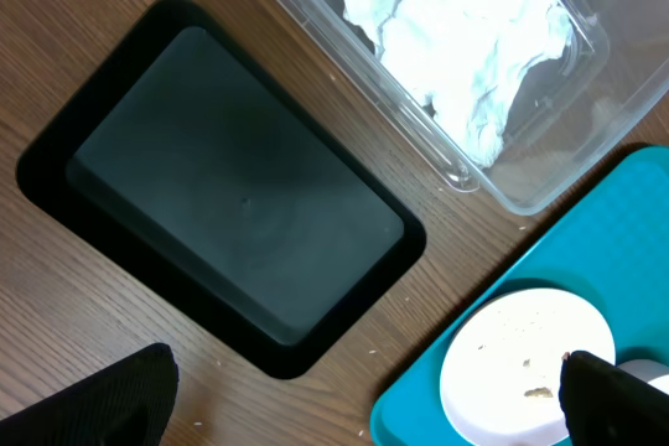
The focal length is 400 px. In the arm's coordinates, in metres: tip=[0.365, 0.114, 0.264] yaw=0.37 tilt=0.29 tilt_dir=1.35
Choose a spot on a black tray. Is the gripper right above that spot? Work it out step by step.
Black tray: at (183, 166)
Where the gripper would land: (321, 196)
Gap right in the picture ≈ -0.113 m
Gap up in the picture ≈ 0.027 m
Picture right, in the arm's axes = (cos(yaw), sin(yaw)) = (cos(0.37), sin(0.37)) = (0.932, 0.362)
Picture up, in the arm's axes = (-sin(yaw), cos(yaw)) = (-0.362, 0.932)
Move = gap right × picture right + gap up × picture up = -0.113 × (0.932, 0.362) + 0.027 × (-0.362, 0.932) = (-0.115, -0.016) m
Target = tip + move = (0.365, 0.114) + (-0.115, -0.016) = (0.250, 0.098) m
Length of the move = √((-0.115)² + (-0.016)²) = 0.116 m
Lined up (within 0.02 m)? 0.116 ≥ 0.02, so no
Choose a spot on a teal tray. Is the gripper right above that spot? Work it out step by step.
Teal tray: at (646, 252)
Where the gripper would land: (321, 196)
Gap right in the picture ≈ 0.334 m
Gap up in the picture ≈ -0.061 m
Picture right, in the arm's axes = (cos(yaw), sin(yaw)) = (cos(0.37), sin(0.37)) = (0.932, 0.362)
Picture up, in the arm's axes = (-sin(yaw), cos(yaw)) = (-0.362, 0.932)
Move = gap right × picture right + gap up × picture up = 0.334 × (0.932, 0.362) + (-0.061) × (-0.362, 0.932) = (0.333, 0.064) m
Target = tip + move = (0.365, 0.114) + (0.333, 0.064) = (0.698, 0.178) m
Length of the move = √(0.333² + 0.064²) = 0.339 m
Lined up (within 0.02 m)? 0.339 ≥ 0.02, so no
